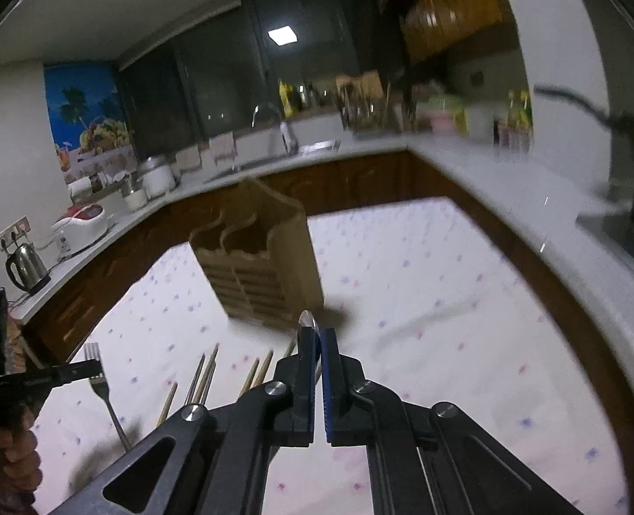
Identify whichever of the point at (209, 201) and the point at (346, 404) lies farther from the camera.
A) the point at (209, 201)
B) the point at (346, 404)

A) the point at (209, 201)

Q: distance between the point at (174, 85) and the point at (346, 404)?
A) 5.29 m
B) 3.67 m
C) 2.55 m

C) 2.55 m

What distance is the point at (174, 85) from the camera at?
A) 1.72 m
B) 0.89 m
C) 0.47 m
D) 0.24 m

A) 1.72 m

